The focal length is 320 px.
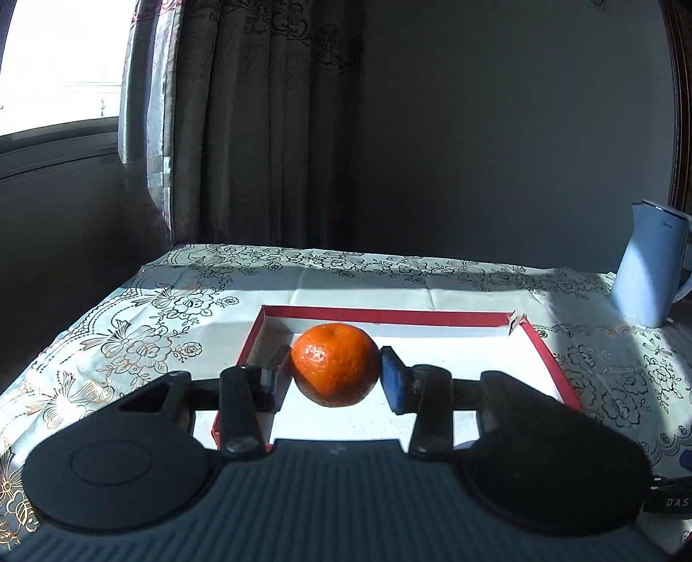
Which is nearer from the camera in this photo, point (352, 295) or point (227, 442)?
point (227, 442)

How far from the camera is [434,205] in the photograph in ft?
4.094

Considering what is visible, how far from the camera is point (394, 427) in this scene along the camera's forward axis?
25.2 centimetres

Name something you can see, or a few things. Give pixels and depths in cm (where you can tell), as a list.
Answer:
- red box [551,366]: 28.2 cm
- curtain [260,130]: 75.7 cm
- blue kettle [649,268]
- tablecloth [130,320]: 35.9 cm
- orange [334,364]

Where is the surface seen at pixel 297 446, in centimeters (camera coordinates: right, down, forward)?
(-0.8, 3.6, 6.0)

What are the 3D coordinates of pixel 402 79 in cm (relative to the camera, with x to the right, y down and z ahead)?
(25.8, -78.4, 111.1)

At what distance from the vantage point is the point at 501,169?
1126mm

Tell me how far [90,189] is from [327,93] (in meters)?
0.836

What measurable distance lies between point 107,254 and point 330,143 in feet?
2.732

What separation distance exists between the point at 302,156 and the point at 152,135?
467 millimetres

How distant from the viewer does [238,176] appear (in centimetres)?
72.1

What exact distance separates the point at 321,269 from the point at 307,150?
1.745 ft

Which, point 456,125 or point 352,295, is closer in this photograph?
point 352,295

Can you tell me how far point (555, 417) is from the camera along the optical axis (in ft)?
0.197

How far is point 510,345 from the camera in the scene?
1.166ft

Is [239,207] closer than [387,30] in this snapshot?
Yes

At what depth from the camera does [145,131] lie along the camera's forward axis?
0.565 m

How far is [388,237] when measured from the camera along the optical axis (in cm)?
134.3
